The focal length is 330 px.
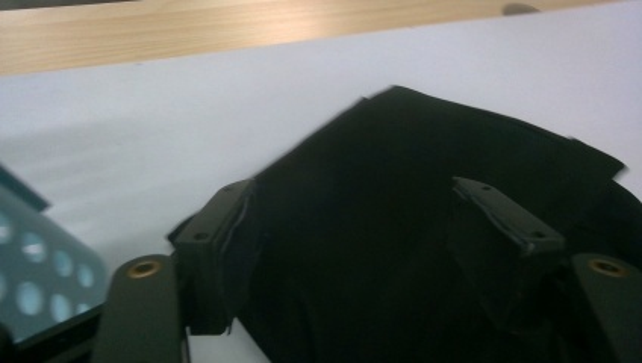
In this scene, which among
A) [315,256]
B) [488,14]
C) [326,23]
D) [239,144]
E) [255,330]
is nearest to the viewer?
[255,330]

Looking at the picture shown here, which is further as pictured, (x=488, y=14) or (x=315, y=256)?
(x=488, y=14)

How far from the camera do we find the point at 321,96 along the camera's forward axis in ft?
0.693

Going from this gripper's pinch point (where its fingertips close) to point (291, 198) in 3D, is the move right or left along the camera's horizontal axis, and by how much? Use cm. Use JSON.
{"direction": "left", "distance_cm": 2.5}

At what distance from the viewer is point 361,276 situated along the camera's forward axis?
157 millimetres

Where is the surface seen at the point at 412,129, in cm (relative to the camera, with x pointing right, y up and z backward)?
(5.6, 3.2, -20.2)

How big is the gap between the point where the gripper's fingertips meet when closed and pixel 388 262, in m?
0.063

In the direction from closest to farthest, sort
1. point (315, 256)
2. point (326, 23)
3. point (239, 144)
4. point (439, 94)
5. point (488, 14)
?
point (315, 256), point (239, 144), point (439, 94), point (326, 23), point (488, 14)

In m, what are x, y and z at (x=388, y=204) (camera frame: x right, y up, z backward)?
(0.036, -0.013, -0.179)

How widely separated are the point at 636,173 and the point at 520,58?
0.112 meters

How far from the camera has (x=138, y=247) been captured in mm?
152

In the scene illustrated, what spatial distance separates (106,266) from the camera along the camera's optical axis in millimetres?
145

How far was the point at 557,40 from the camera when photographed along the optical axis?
0.891 feet

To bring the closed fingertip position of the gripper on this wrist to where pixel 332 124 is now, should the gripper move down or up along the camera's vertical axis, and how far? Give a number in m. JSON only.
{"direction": "up", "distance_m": 0.042}

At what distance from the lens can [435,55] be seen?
0.244 metres

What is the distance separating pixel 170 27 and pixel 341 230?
8.40 inches

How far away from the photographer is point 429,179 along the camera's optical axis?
0.609 feet

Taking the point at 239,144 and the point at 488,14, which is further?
the point at 488,14

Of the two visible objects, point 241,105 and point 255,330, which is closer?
point 255,330

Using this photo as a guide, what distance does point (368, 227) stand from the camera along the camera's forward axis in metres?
0.172

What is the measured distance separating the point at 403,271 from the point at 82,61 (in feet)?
0.840

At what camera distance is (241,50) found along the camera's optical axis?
224 mm

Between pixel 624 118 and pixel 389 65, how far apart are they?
17.2 centimetres

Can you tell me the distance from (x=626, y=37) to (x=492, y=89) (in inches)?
6.44

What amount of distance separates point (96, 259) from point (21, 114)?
0.386ft

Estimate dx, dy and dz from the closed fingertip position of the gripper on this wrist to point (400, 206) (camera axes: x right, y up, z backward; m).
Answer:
(0.033, -0.006, -0.065)

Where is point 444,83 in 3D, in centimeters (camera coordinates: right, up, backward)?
(8.6, 6.9, -23.0)
